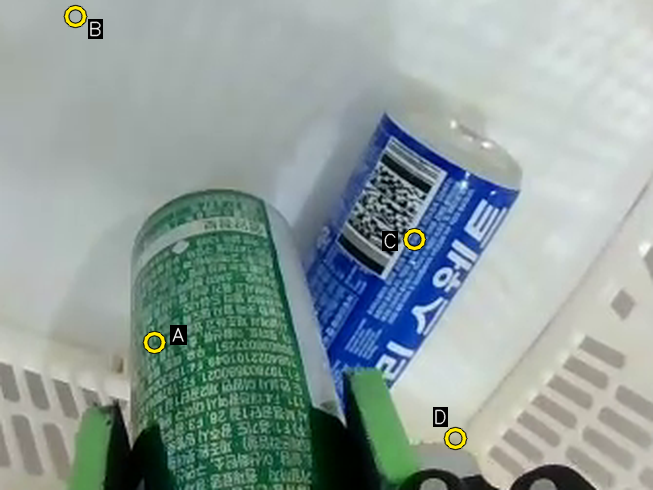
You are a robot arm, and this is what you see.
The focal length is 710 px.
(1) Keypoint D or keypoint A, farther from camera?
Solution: In terms of distance to the camera, between keypoint D and keypoint A the larger belongs to keypoint D.
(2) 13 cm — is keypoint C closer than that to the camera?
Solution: No.
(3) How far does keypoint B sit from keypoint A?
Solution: The estimated distance from keypoint B to keypoint A is 11.4 cm.
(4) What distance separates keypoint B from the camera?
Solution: The z-distance from the camera to keypoint B is 20.6 cm.
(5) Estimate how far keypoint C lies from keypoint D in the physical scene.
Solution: Keypoint D and keypoint C sit about 16.4 cm from each other.
